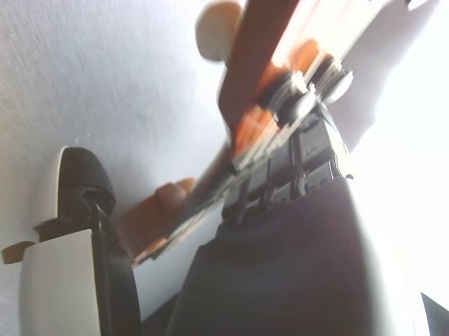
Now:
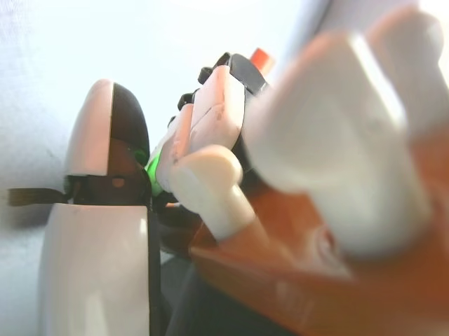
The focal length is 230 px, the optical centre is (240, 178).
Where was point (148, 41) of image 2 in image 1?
[174, 67]
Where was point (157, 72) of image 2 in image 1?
[184, 97]
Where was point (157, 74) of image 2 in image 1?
[184, 99]
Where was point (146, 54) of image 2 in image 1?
[173, 80]
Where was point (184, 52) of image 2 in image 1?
[208, 72]
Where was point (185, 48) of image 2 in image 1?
[209, 68]
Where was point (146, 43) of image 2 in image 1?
[173, 69]
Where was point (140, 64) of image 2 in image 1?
[168, 92]
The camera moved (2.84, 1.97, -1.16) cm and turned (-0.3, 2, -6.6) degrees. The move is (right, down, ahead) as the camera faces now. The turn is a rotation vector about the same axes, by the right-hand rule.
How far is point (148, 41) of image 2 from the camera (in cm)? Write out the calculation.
Same point in image 1: (174, 67)
Lens distortion: small
Corrected for the turn = (174, 67) rotated by (0.3, -2, 6.6) degrees = (179, 57)
Disparity in x = 179 − 148 = 31 px
Pixels from centre = 179 − 240 = -61 px
Depth = (focal length × move right − pixels from centre × move ahead) / disparity = (230 × 2.84 − (-61) × (-1.16)) / 31 = (653.2 − 70.76) / 31 = 582.44 / 31 = 18.8 cm
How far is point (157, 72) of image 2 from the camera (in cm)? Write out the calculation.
Same point in image 1: (184, 97)
Lens distortion: small
Corrected for the turn = (184, 97) rotated by (0.3, -2, 6.6) degrees = (185, 89)
Disparity in x = 185 − 157 = 28 px
Pixels from centre = 185 − 240 = -55 px
Depth = (focal length × move right − pixels from centre × move ahead) / disparity = (230 × 2.84 − (-55) × (-1.16)) / 28 = (653.2 − 63.8) / 28 = 589.4 / 28 = 21.1 cm
